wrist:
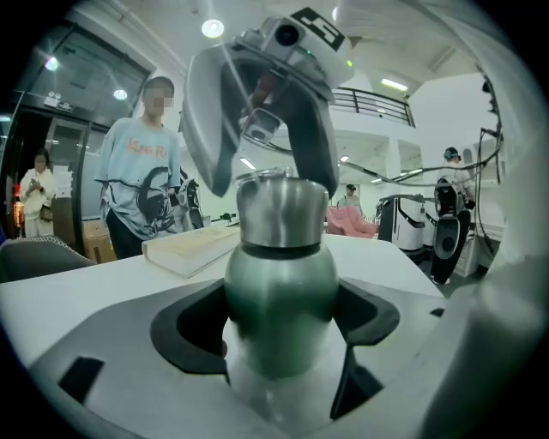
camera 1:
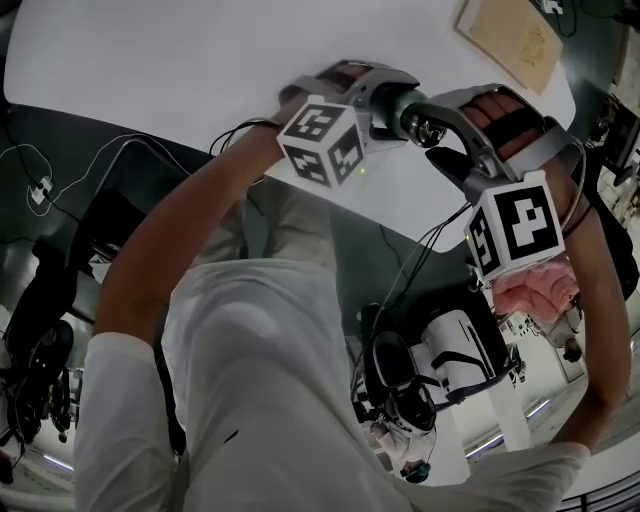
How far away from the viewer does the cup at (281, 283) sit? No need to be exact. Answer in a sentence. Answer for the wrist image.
The range from the camera to the cup at (281, 283) is 65mm.
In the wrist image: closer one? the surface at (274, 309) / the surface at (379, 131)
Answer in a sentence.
In the comparison between the surface at (274, 309) and the surface at (379, 131), the closer to the camera is the surface at (274, 309).
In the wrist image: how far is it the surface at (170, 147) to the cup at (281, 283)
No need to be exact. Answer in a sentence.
The straight-line distance between the surface at (170, 147) and the cup at (281, 283) is 914mm.
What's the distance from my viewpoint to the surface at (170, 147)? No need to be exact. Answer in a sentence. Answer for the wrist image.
The surface at (170, 147) is at a depth of 566mm.
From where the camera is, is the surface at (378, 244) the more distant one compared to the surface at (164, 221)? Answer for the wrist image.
no
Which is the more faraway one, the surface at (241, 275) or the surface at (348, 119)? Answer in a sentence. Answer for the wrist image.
Comparing the surface at (241, 275) with the surface at (348, 119), the object at greater depth is the surface at (348, 119).
